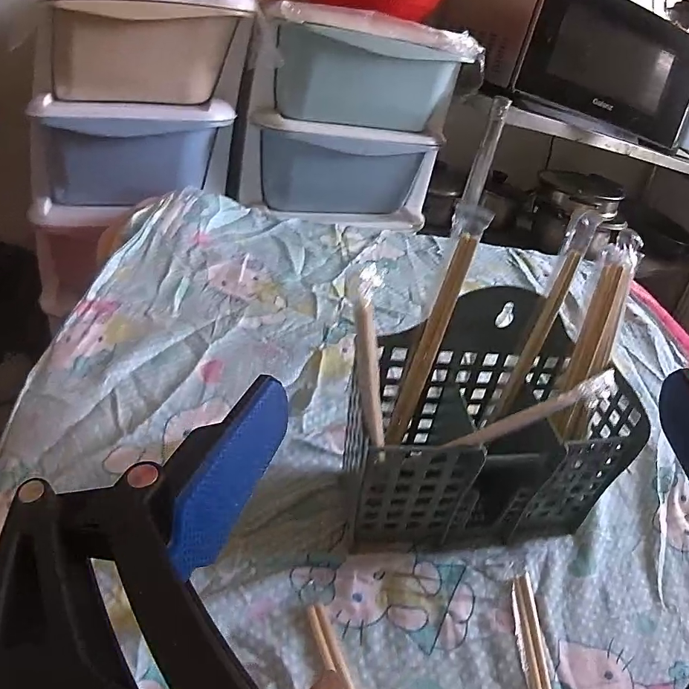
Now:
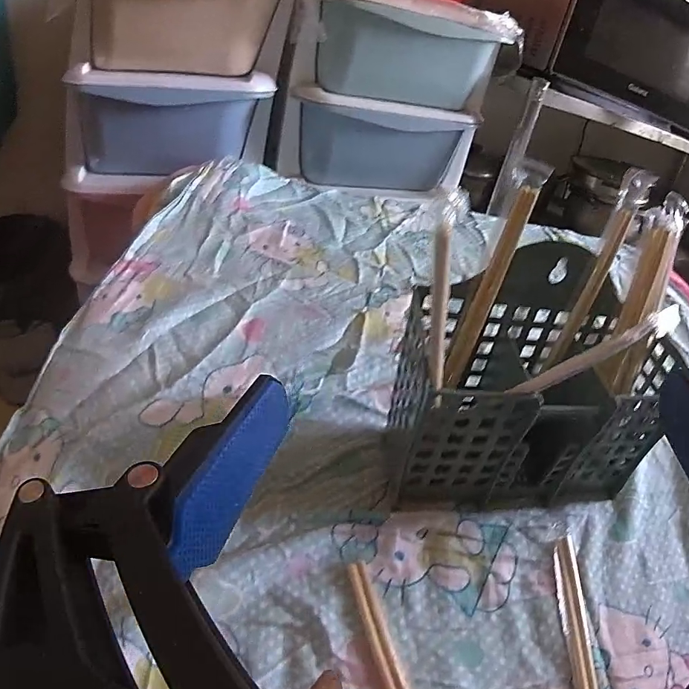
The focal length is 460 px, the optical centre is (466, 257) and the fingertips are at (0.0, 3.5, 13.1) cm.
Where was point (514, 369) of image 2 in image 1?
[461, 417]
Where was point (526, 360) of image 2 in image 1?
[478, 403]
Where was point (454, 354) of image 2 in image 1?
[401, 402]
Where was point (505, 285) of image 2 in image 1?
[450, 332]
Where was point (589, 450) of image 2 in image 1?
[543, 492]
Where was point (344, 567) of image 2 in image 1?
[303, 609]
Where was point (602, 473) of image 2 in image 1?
[560, 509]
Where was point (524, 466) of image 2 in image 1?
[478, 508]
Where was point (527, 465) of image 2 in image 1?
[481, 507]
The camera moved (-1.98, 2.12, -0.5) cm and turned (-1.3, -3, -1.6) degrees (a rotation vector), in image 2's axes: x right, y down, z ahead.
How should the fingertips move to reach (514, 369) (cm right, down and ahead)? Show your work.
In image 1: (461, 417)
Lens distortion: too large to triangulate
Depth by eye ~ 25.5 cm
Right of the camera ~ 2.7 cm
Down from the camera ~ 6.4 cm
From the fingertips = (right, down, depth) - fingertips = (2.7, 6.4, 25.5) - (0.0, 3.5, 13.1) = (2.7, 2.9, 12.4) cm
Between the fingers? no
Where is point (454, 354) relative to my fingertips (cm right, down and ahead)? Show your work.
In image 1: (401, 402)
Lens distortion: too large to triangulate
Depth by eye ~ 27.0 cm
Right of the camera = (x - centre x) * depth / focal length = (454 - 466) * 27.0 / 460 = -0.7 cm
Down from the camera = (y - centre y) * depth / focal length = (354 - 257) * 27.0 / 460 = 5.7 cm
From the fingertips = (right, down, depth) - fingertips = (-0.7, 5.7, 27.0) - (0.0, 3.5, 13.1) = (-0.7, 2.2, 13.9) cm
Between the fingers? no
